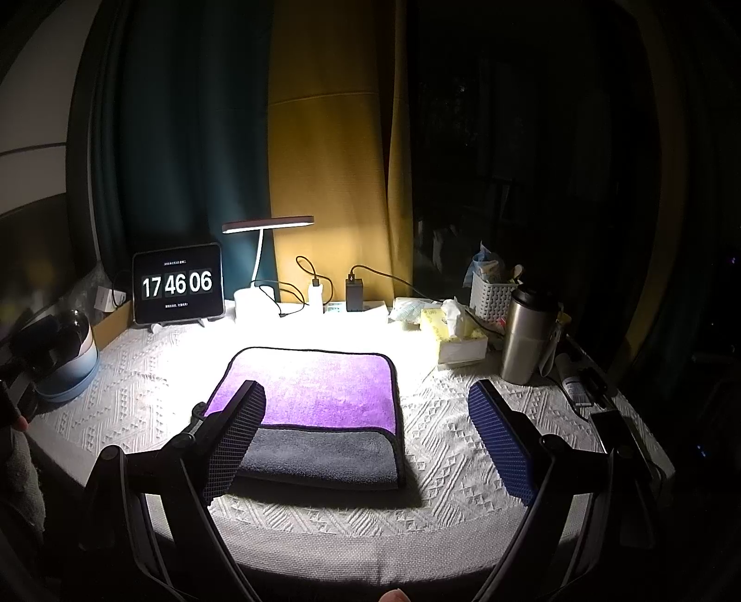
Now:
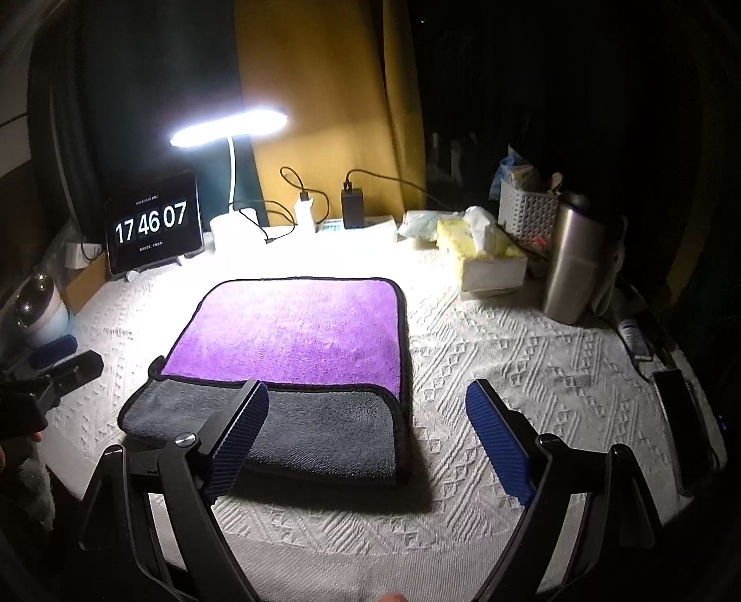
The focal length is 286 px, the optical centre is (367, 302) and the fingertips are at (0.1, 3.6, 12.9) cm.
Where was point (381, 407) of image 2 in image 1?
[383, 441]
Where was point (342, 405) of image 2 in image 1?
[357, 440]
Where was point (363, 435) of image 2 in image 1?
[373, 458]
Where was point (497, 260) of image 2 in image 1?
[465, 341]
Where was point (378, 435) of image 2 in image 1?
[383, 458]
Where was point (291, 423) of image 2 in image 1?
[321, 452]
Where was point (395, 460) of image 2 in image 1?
[396, 472]
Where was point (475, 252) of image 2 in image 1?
[449, 335]
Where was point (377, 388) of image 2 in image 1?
[380, 429]
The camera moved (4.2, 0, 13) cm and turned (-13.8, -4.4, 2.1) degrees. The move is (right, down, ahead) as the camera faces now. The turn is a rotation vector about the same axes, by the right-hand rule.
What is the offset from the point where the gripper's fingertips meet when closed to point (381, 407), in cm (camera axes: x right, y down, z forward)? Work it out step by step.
Same point in image 1: (383, 441)
Lens distortion: too large to triangulate
Depth by eye ≈ 24.4 cm
Right of the camera ≈ 1.2 cm
Down from the camera ≈ 9.5 cm
Offset = (right, down, depth) - fingertips = (1.2, 9.5, 24.4) - (0.1, 3.6, 12.9) = (1.1, 5.9, 11.5) cm
Between the fingers? no
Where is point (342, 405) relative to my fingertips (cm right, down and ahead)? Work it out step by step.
Same point in image 1: (357, 440)
Lens distortion: too large to triangulate
Depth by eye ≈ 25.0 cm
Right of the camera ≈ -2.2 cm
Down from the camera ≈ 9.5 cm
Offset = (right, down, depth) - fingertips = (-2.2, 9.5, 25.0) - (0.1, 3.6, 12.9) = (-2.3, 5.9, 12.1) cm
Between the fingers? no
